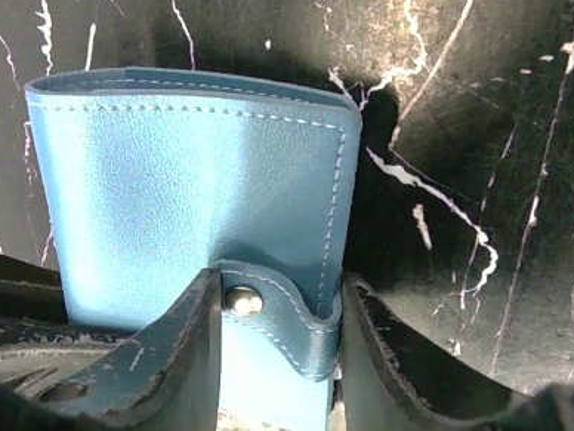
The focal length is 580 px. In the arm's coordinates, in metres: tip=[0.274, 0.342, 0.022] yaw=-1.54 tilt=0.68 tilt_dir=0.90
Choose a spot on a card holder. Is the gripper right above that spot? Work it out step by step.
Card holder: at (184, 179)
Going straight down, the gripper lands at: (284, 289)
Offset right in the picture: about -0.017 m
Offset up in the picture: about 0.033 m
Picture right, in the arm's axes = (cos(yaw), sin(yaw)) = (cos(-1.54), sin(-1.54)) = (0.031, -1.000)
Picture up, in the arm's axes = (-sin(yaw), cos(yaw)) = (1.000, 0.031)
Move = offset right * picture right + offset up * picture up = -0.017 * (0.031, -1.000) + 0.033 * (1.000, 0.031) = (0.032, 0.018) m
New position = tip + move = (0.274, 0.342) + (0.032, 0.018) = (0.306, 0.360) m
Distance to move = sqrt(0.032^2 + 0.018^2) = 0.037 m
Lined up (within 0.02 m)? 0.037 >= 0.02, so no
